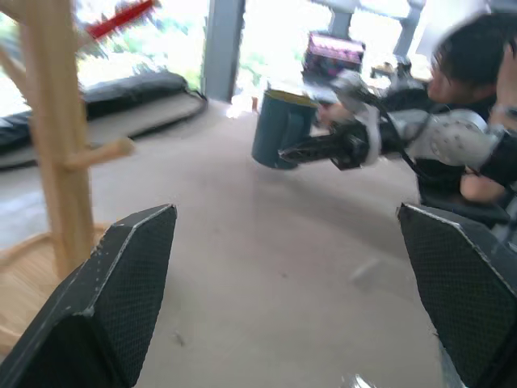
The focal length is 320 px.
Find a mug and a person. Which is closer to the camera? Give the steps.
Mug: at (279, 130), depth ~ 43.5 cm
Person: at (464, 71), depth ~ 84.8 cm
Depths: 43.5 < 84.8
Closer: mug
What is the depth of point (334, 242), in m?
0.352
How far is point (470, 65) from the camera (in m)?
0.839
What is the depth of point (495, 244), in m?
0.068
